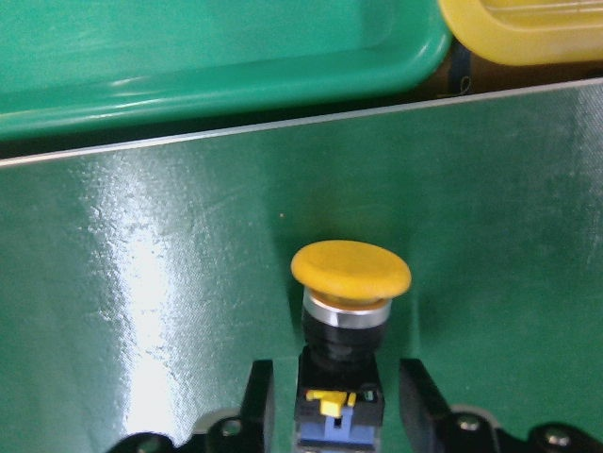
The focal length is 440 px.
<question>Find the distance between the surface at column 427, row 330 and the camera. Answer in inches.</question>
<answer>Approximately 6.6 in.</answer>
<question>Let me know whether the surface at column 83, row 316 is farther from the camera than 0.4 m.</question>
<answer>No.</answer>
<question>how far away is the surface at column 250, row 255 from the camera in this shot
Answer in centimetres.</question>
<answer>Approximately 16.0 cm.</answer>
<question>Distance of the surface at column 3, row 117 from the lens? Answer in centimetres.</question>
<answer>Approximately 18.9 cm.</answer>
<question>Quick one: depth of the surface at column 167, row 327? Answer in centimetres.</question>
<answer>Approximately 16.9 cm.</answer>
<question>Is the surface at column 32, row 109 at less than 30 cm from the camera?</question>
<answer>Yes.</answer>
